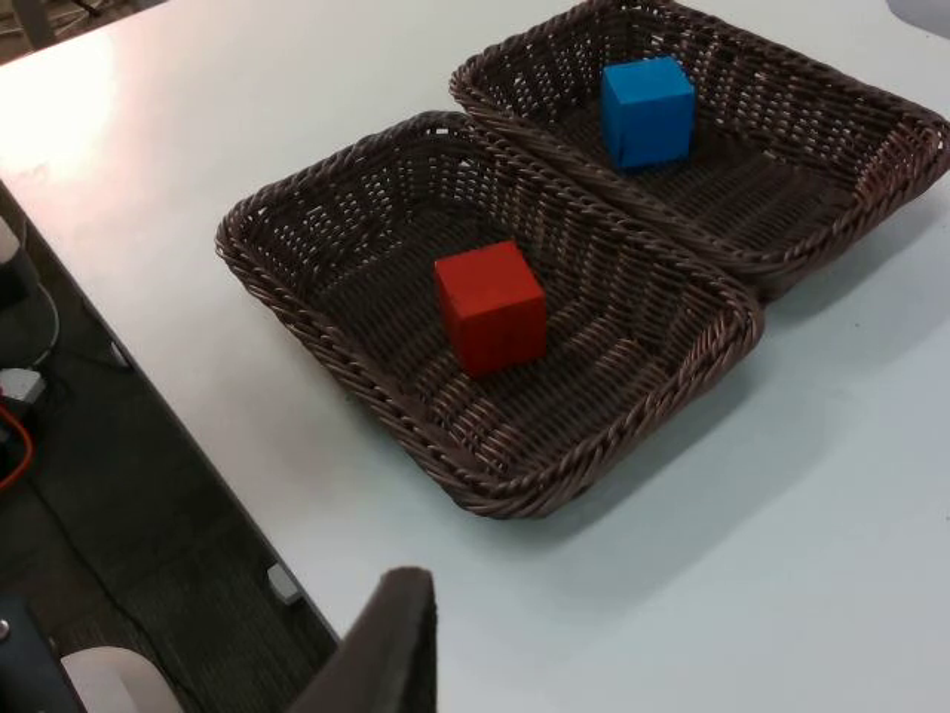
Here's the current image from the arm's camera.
- range the red cube at pixel 492,306 to the blue cube at pixel 649,112: 0.20 m
- distance from camera to the red cube at pixel 492,306: 0.48 m
- the blue cube at pixel 649,112 width across: 0.06 m
- the blue cube at pixel 649,112 depth: 0.59 m
